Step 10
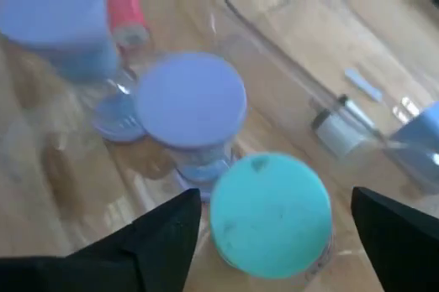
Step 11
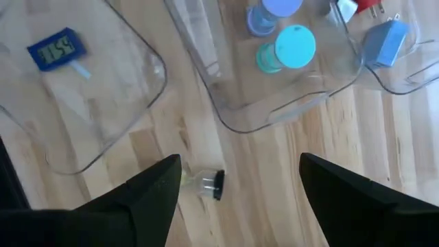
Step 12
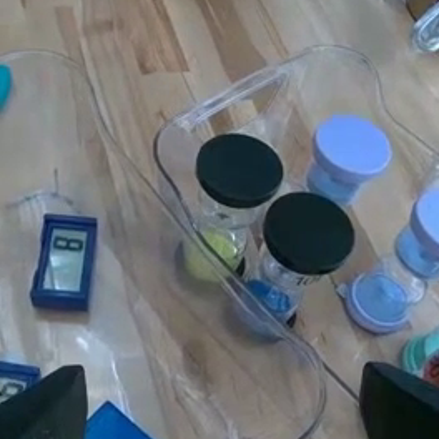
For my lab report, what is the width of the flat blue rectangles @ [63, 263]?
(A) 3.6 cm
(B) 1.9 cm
(A)
